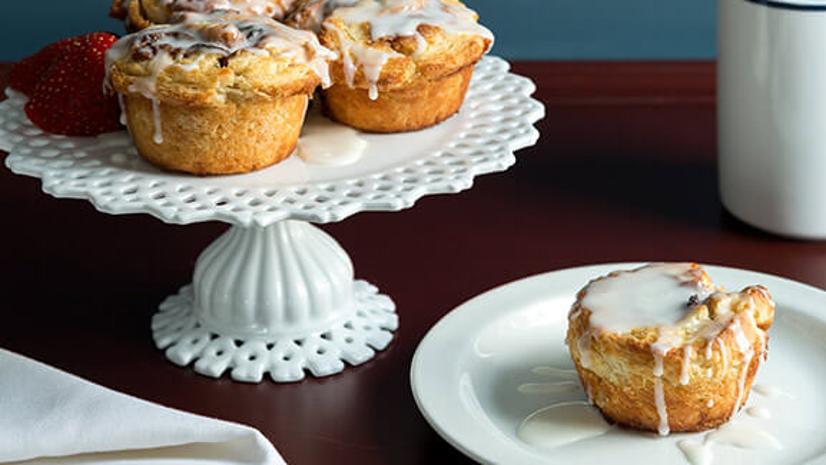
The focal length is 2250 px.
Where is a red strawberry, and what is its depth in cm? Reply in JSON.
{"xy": [75, 89], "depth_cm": 84.6}
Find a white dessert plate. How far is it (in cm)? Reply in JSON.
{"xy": [798, 392], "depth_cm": 83.7}
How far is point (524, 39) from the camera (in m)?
1.16
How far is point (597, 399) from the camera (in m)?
0.81
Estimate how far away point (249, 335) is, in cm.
88.4
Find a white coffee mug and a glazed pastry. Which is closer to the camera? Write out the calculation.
White coffee mug: at (823, 83), depth: about 94.2 cm
Glazed pastry: at (216, 89), depth: about 81.4 cm
Compare the depths: 81.4 < 94.2
Closer to the camera: glazed pastry
